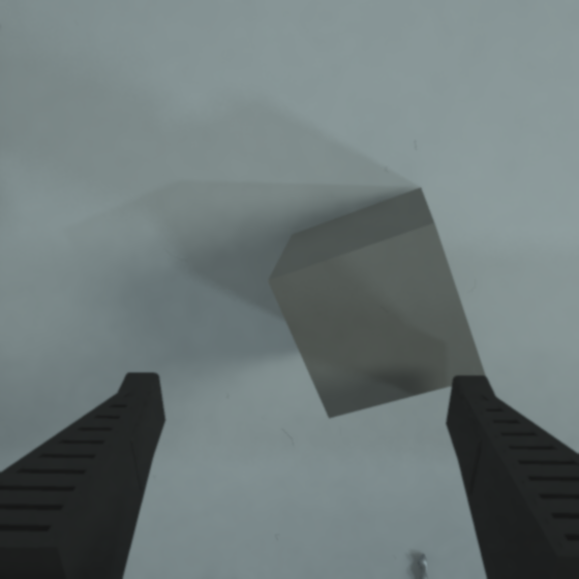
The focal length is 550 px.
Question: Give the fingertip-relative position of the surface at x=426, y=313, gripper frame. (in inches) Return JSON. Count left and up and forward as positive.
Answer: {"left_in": -1.3, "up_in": 0.8, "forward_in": 0.4}

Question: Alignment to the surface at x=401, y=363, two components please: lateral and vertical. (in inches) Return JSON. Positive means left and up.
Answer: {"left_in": -1.1, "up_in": 0.2}

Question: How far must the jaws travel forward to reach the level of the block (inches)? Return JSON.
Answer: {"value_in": 0.5}

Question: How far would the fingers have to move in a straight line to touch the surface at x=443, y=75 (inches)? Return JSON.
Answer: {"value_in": 4.2}

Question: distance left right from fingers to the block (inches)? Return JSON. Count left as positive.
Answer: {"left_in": -0.7}

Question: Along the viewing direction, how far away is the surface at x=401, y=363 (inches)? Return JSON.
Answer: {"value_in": 6.2}

